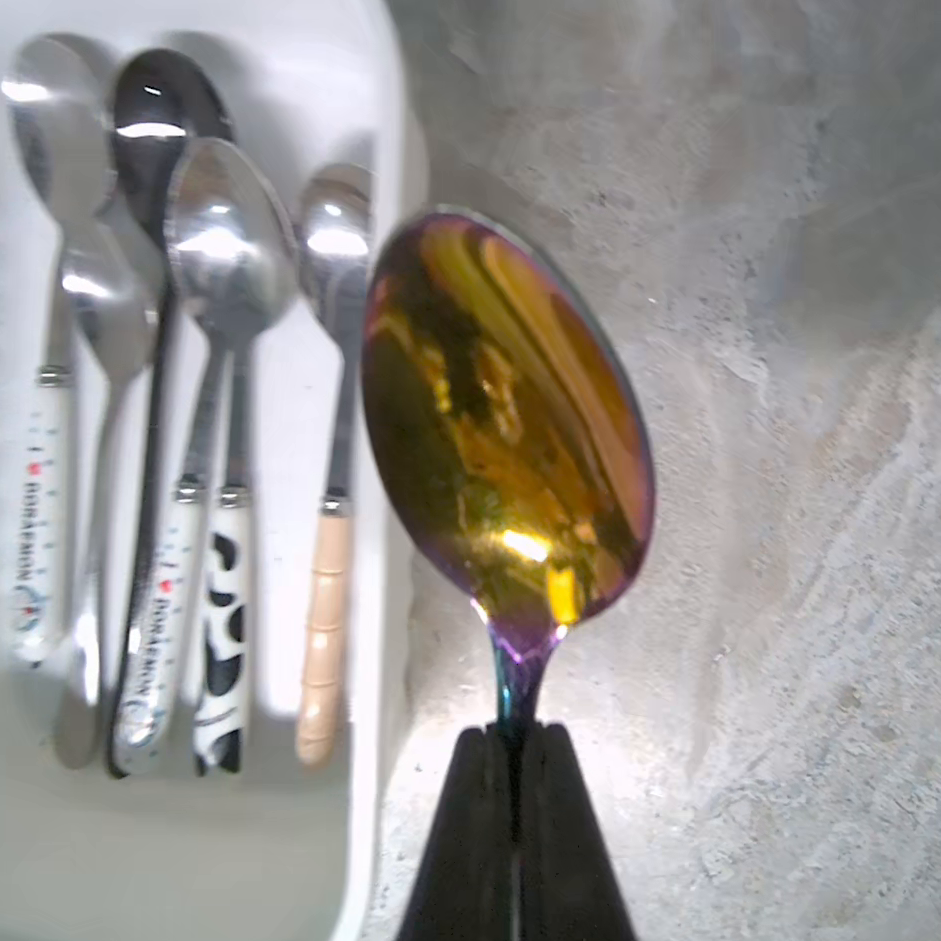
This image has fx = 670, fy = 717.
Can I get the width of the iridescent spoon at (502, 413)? Roughly 4 centimeters.
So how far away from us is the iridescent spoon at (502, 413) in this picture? Roughly 9 centimeters.
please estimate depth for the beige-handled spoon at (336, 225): Roughly 18 centimeters.
